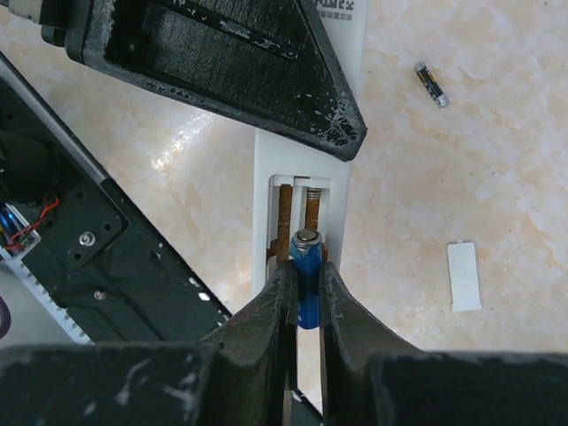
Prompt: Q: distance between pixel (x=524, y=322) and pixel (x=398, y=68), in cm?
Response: about 25.5 cm

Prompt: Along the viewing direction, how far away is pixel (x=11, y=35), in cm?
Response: about 39.0 cm

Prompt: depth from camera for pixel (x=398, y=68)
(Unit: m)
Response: about 0.336 m

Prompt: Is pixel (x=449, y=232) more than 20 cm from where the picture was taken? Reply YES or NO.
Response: YES

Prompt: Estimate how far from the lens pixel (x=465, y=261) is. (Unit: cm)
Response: about 32.9 cm

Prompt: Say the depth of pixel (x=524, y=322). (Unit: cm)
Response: about 32.4 cm

